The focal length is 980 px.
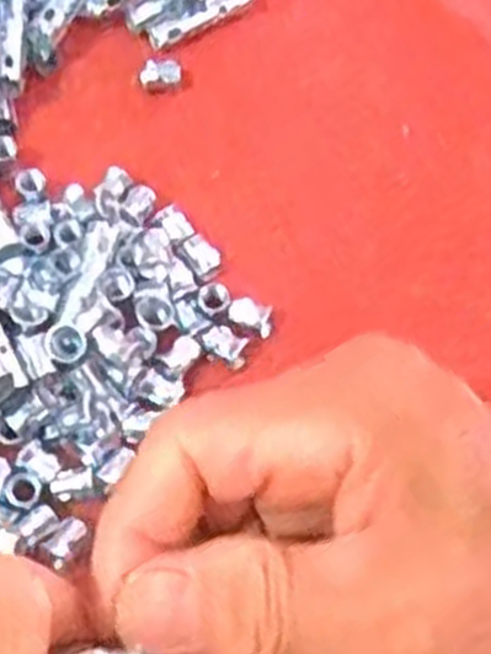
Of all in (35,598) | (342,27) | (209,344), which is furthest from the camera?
(342,27)

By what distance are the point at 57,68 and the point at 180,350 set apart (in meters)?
0.120

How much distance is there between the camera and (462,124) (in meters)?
0.340

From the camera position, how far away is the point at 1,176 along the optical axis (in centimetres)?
31.9

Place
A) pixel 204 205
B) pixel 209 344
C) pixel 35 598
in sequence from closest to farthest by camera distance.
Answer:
1. pixel 35 598
2. pixel 209 344
3. pixel 204 205

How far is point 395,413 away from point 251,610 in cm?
4.8

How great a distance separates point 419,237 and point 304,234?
37 mm

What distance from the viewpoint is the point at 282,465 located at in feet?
0.651

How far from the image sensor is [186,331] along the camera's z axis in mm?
299

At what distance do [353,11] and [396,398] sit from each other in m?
0.214

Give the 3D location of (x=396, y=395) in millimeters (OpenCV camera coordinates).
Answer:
(30, 13, 196)

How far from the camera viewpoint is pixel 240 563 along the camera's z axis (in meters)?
0.197

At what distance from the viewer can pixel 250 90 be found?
0.348 meters

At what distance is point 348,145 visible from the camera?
34.1cm

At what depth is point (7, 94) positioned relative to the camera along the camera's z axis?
1.074 feet

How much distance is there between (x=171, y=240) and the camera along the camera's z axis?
31.3cm

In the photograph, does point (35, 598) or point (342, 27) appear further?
point (342, 27)

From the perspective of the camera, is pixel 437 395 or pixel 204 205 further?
pixel 204 205

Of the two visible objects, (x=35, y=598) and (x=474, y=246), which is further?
(x=474, y=246)

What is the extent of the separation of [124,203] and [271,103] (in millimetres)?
69

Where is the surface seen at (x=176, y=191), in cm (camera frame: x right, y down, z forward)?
(-2.3, -4.5, 32.8)

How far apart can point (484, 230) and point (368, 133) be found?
5.2cm

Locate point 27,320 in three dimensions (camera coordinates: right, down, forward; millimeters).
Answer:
(-66, -2, 293)
